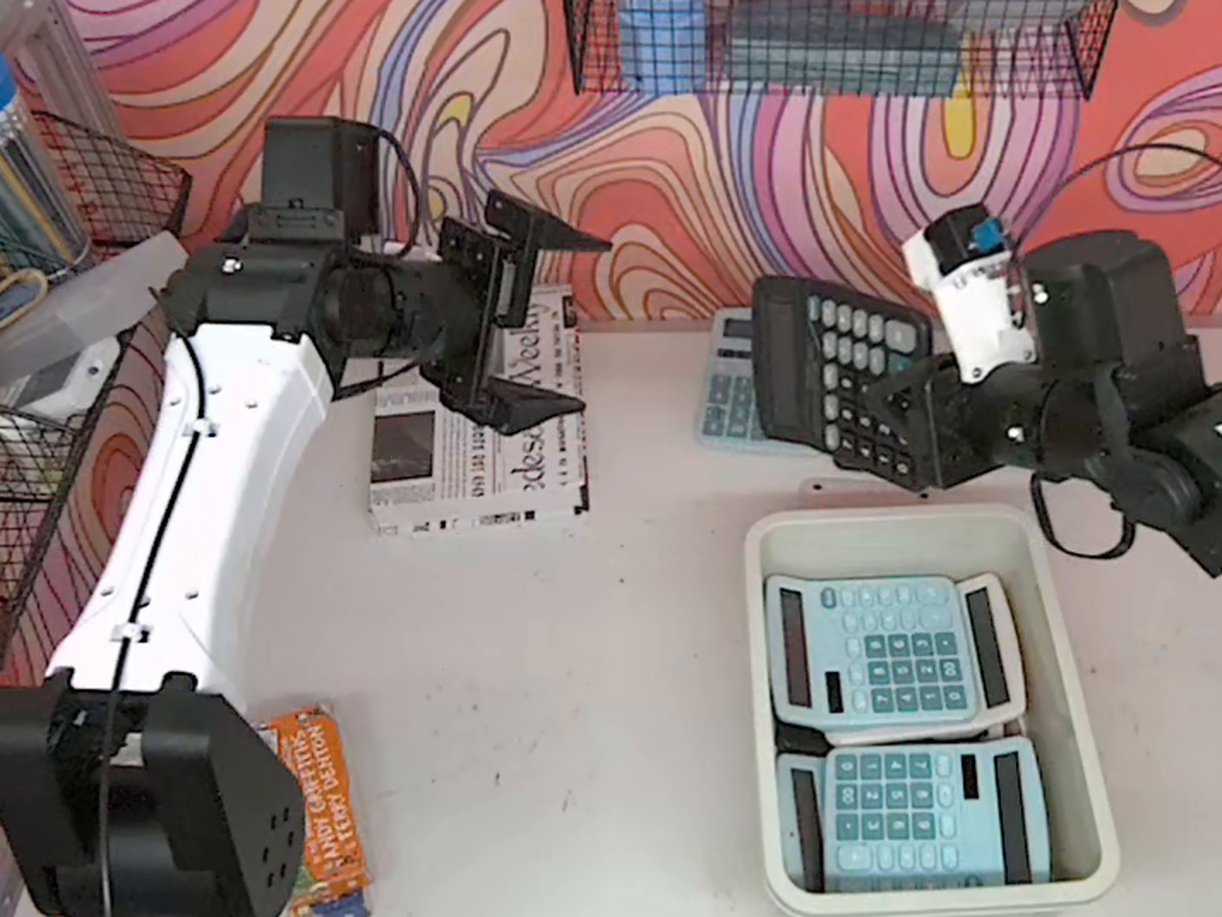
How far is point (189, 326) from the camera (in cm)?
56.9
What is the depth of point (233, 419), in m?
0.541
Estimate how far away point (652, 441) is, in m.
1.137
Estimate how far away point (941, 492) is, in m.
0.684
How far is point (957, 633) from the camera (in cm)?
91.5
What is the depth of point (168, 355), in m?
0.564
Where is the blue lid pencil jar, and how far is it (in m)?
(14, 196), 0.751 m
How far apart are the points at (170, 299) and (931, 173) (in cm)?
73.0
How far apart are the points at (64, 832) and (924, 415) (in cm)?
44.2
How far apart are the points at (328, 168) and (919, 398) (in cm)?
33.0
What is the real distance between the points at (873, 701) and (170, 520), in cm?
51.2
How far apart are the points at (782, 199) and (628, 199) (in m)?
0.142
